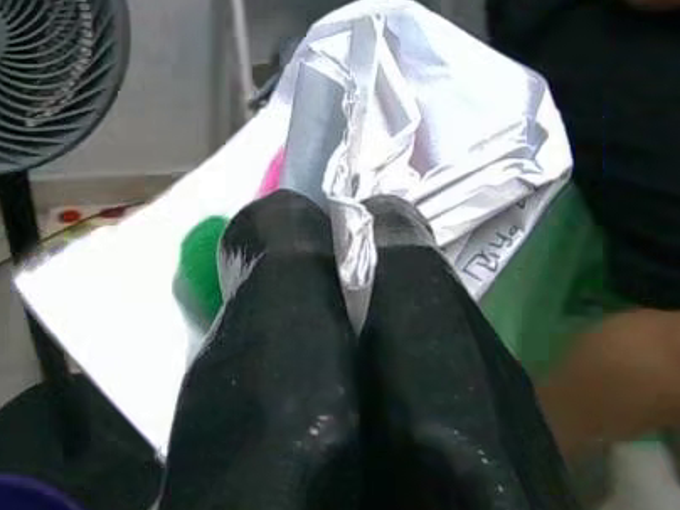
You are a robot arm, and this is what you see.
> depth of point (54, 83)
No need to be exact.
It's about 57 cm away.
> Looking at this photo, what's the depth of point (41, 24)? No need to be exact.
Depth: 54 cm.
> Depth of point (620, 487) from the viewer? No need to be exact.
Depth: 102 cm.
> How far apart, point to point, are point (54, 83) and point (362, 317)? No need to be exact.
Estimated: 58 cm.
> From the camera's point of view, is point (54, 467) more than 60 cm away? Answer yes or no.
Yes.
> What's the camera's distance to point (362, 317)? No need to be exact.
It's 7 cm away.
